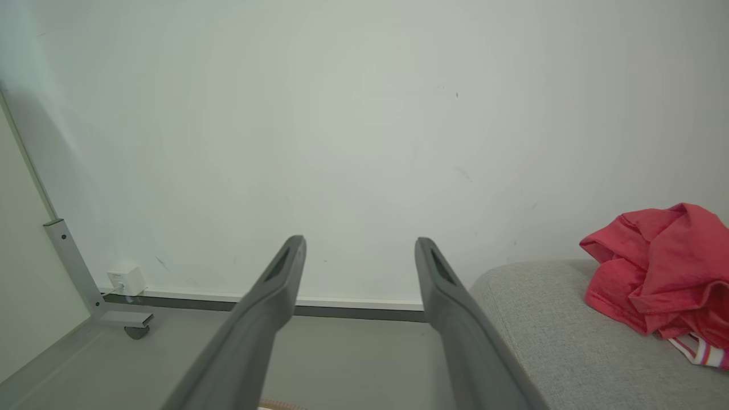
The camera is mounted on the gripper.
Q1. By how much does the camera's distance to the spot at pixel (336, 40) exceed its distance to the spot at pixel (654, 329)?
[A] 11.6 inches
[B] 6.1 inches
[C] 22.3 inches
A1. [A]

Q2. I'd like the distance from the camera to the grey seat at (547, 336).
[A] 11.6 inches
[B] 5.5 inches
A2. [A]

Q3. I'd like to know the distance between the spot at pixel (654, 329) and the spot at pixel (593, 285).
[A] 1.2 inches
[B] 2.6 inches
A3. [B]

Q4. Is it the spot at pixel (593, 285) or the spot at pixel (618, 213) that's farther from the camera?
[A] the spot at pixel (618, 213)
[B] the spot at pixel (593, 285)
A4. [A]

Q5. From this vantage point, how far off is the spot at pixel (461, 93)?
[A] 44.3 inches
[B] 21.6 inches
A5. [B]

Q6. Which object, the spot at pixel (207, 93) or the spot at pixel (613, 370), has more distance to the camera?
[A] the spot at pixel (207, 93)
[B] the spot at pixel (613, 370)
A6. [A]

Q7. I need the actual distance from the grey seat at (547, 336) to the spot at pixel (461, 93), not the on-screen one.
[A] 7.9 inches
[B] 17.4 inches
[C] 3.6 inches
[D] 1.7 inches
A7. [B]

